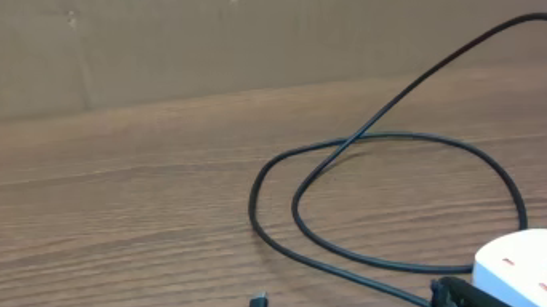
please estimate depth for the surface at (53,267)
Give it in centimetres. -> ~38.1 centimetres
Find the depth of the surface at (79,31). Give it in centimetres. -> ~58.6 centimetres
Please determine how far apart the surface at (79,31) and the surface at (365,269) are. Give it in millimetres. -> ~426 millimetres
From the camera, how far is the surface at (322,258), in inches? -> ~14.9 inches
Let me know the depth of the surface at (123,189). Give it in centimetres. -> ~46.7 centimetres
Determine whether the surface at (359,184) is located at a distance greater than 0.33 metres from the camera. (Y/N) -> Y
